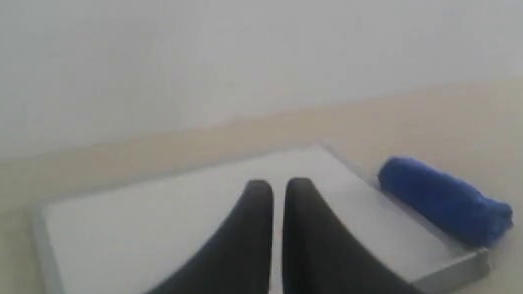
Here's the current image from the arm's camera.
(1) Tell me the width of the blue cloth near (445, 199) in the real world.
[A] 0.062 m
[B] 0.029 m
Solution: A
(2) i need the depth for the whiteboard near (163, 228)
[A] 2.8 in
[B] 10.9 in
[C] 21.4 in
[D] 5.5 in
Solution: C
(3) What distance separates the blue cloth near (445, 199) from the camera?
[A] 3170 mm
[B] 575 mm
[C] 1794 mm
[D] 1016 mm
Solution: B
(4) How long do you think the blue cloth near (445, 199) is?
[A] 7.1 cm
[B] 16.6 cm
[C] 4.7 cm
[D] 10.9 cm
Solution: B
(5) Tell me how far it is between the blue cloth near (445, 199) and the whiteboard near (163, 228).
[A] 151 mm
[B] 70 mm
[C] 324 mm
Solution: C
